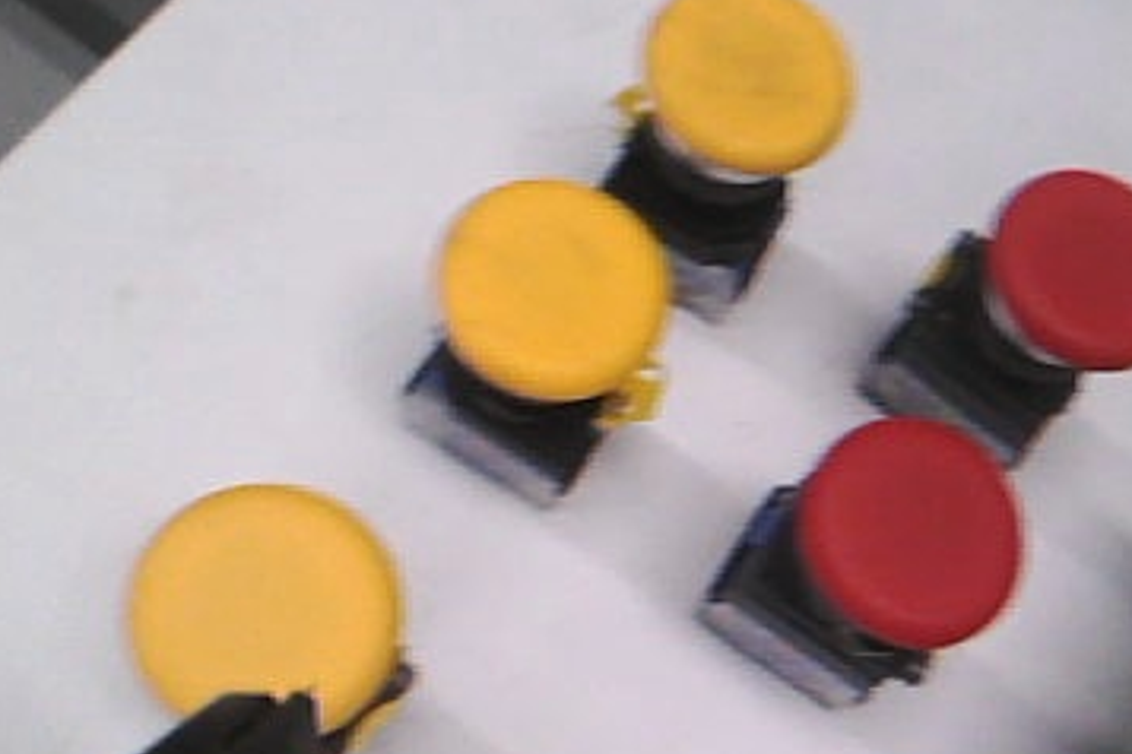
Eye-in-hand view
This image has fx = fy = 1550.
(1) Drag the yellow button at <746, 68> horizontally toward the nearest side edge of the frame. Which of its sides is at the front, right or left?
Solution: right
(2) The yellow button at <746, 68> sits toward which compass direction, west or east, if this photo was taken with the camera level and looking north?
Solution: east
